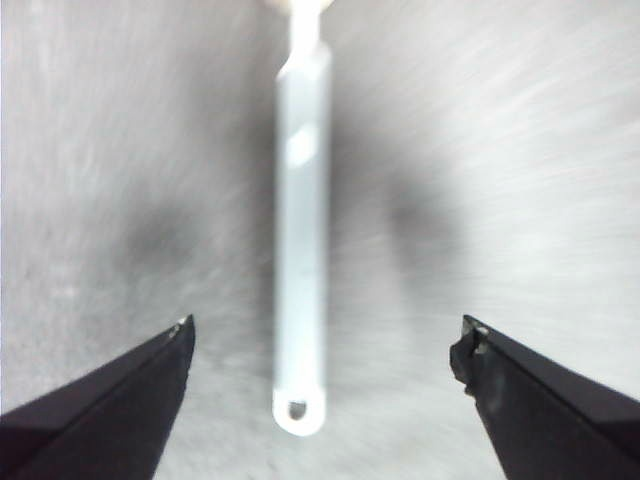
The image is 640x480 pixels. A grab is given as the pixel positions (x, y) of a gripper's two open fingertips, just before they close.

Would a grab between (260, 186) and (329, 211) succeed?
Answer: Yes

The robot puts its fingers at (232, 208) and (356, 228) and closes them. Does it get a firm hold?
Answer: Yes

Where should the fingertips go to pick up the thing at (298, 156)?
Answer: [[257, 206], [337, 209]]

